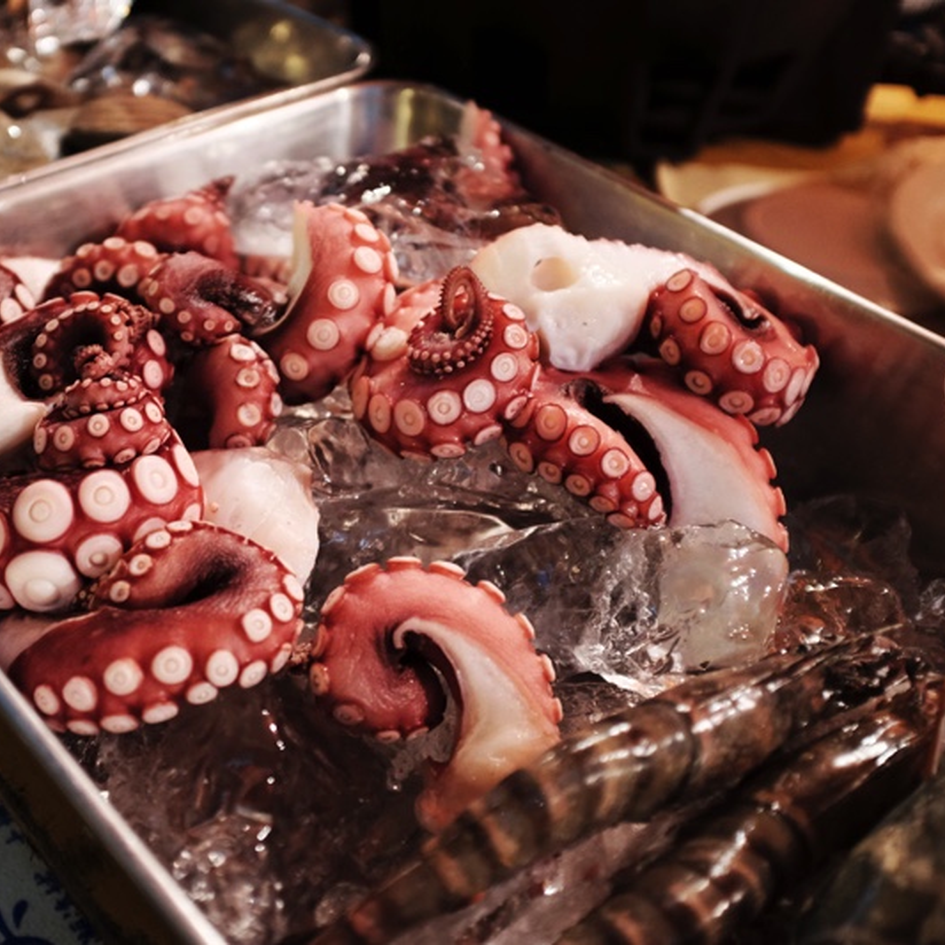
depth of the curled tentacle seen at (164, 632)
[centimetres] Answer in JSON.
Answer:
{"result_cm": 44.2}
Report the depth value at the shrimp seen at (644, 770). [centimetres] Answer in JSON.
Answer:
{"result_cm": 40.5}
